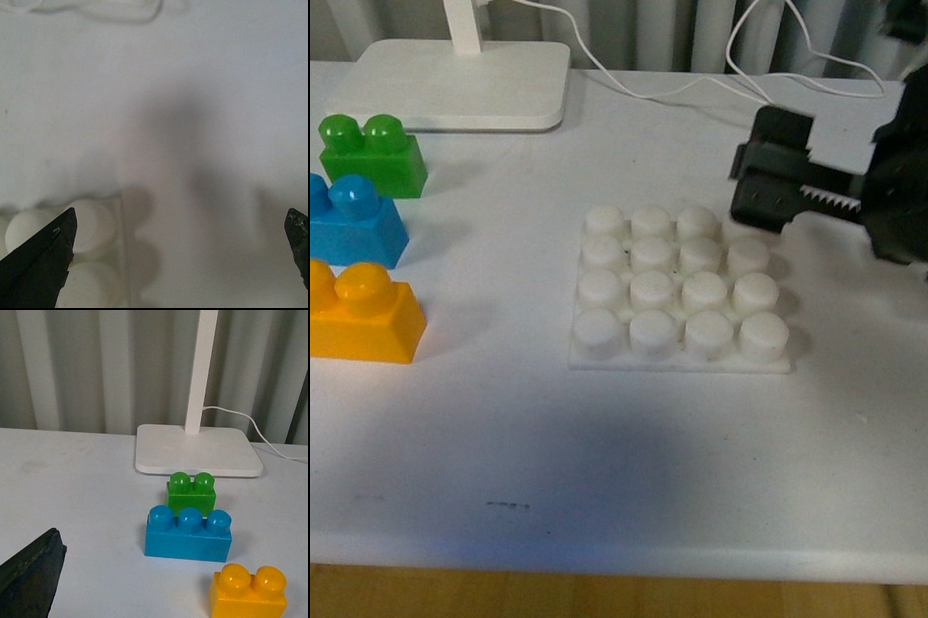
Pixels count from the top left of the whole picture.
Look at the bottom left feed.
1. What lateral offset separates the yellow block located at 248,595 from the gripper's fingertips? Round it.
3 in right
2. Tell me how much farther the gripper must advance to line up with the yellow block located at 248,595. Round it.
4 in
3. How far is the yellow block located at 248,595 displaced vertically from the end effector's aim, in the end effector frame? Round it.
6 in down
